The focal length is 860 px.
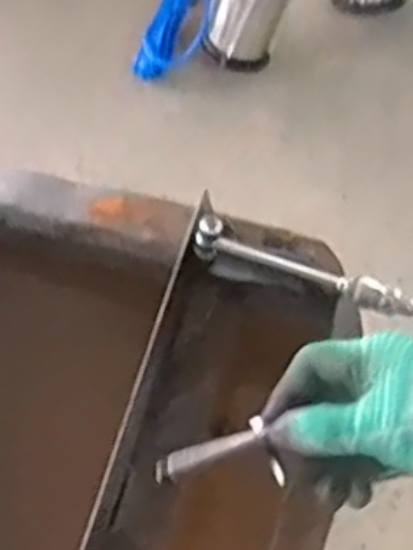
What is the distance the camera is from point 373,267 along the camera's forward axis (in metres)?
1.576

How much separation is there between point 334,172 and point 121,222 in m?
0.966

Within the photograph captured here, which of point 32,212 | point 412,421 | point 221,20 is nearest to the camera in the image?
point 412,421

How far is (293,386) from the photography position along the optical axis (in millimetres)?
502

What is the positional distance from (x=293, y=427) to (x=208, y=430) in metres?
0.347

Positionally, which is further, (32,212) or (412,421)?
(32,212)

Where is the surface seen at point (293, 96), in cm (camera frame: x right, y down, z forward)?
(15.8, -32.1, 161.8)

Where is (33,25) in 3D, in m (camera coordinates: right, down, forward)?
(-0.339, -0.483, 1.741)

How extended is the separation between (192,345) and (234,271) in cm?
7.2

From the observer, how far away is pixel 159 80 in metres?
1.648

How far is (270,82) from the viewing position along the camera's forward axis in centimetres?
164.6

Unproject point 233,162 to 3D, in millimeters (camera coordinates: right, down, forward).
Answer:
(48, -203, 1616)

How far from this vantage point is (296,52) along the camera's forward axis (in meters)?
1.671

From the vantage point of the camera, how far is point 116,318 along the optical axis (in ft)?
2.819

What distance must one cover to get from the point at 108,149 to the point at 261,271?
1.041m

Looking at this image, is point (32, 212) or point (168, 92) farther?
point (168, 92)

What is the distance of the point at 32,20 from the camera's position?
174.6 cm

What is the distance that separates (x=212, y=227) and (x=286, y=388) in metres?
0.169

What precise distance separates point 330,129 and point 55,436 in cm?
95.6

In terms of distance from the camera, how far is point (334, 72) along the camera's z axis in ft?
5.333

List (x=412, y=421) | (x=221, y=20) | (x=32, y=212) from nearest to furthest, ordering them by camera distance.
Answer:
(x=412, y=421)
(x=32, y=212)
(x=221, y=20)

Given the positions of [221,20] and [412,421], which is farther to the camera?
[221,20]

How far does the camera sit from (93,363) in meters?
0.854
